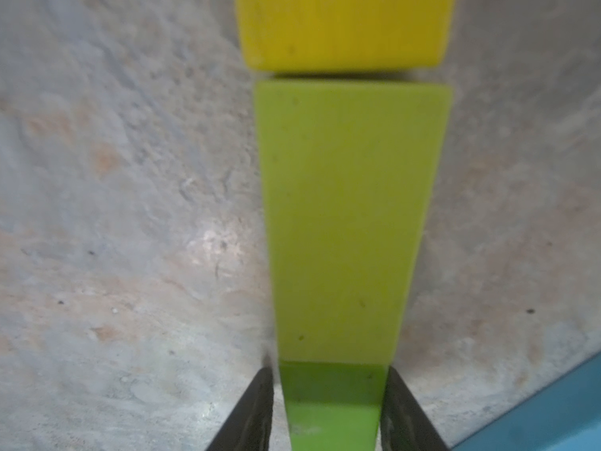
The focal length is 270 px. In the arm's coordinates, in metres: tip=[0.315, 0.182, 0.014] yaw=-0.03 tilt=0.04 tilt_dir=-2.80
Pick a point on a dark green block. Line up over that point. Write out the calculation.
Dark green block: pixel (331, 408)
Where the gripper would land: (327, 379)
Gap right in the picture ≈ 0.002 m
Gap up in the picture ≈ 0.007 m, after correcting for the viewing angle (in raw pixels, the point is below the landing spot)
Picture right, in the arm's axes = (cos(yaw), sin(yaw)) = (cos(-0.03), sin(-0.03)) = (1.000, -0.030)
Picture up, in the arm's axes = (-sin(yaw), cos(yaw)) = (0.030, 1.000)
Move = gap right · picture right + gap up · picture up = 0.002 · (1.000, -0.030) + 0.007 · (0.030, 1.000) = (0.002, 0.007) m
New position = tip + move = (0.315, 0.182) + (0.002, 0.007) = (0.317, 0.189) m
Length of the move = √(0.002² + 0.007²) = 0.007 m
Lined up before moving (within 0.02 m)? 0.007 < 0.02, so yes
